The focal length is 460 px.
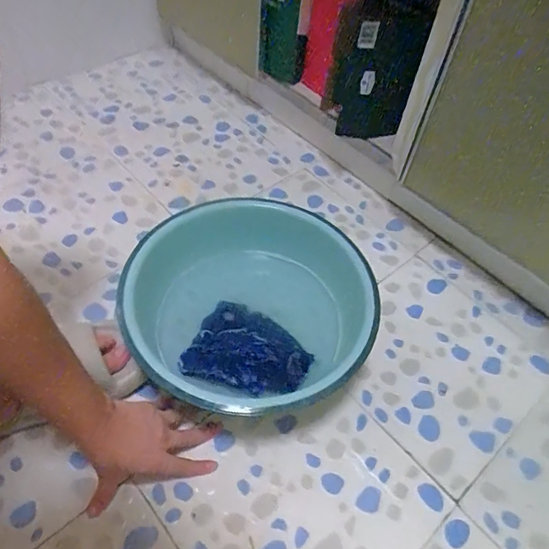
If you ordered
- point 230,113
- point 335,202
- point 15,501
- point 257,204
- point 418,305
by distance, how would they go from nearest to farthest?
point 15,501 → point 257,204 → point 418,305 → point 335,202 → point 230,113

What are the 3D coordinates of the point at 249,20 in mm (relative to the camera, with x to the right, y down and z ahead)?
(-48, -484, 867)

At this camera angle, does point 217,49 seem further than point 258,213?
Yes

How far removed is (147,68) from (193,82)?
0.148 m

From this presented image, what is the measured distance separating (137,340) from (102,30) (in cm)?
92.5

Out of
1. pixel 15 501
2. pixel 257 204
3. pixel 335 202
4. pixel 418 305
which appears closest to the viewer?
pixel 15 501

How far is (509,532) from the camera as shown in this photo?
57.2cm

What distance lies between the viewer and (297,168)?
37.03 inches

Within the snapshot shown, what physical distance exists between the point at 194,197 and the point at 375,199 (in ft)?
1.153

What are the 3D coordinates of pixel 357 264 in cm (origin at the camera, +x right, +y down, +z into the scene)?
(11.5, -1.4, 63.6)

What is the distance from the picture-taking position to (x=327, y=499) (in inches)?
22.68

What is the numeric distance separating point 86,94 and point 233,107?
1.107ft

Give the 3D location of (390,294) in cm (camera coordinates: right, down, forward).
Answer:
(19.9, 3.3, 78.2)

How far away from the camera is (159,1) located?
42.71 inches

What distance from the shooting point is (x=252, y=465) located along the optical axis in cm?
58.9

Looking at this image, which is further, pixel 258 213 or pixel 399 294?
pixel 399 294

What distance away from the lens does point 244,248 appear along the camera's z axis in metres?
0.732

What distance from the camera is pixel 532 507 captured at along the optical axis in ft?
1.938

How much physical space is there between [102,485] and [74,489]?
0.111ft

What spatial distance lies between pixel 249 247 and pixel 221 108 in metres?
0.436

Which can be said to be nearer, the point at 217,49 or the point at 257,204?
the point at 257,204

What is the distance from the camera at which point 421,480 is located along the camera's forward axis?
0.601 m

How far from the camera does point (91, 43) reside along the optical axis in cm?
113.5
